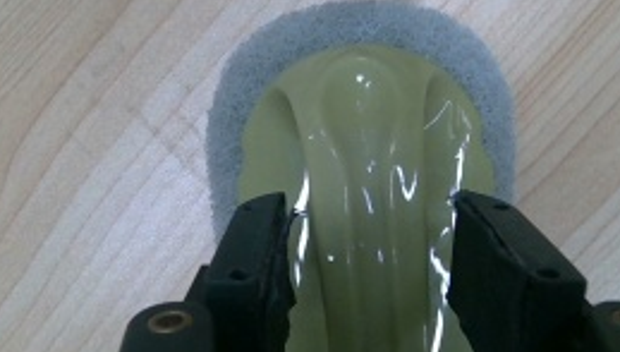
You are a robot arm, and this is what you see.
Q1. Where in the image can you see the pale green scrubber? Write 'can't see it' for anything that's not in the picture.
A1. <374, 159>

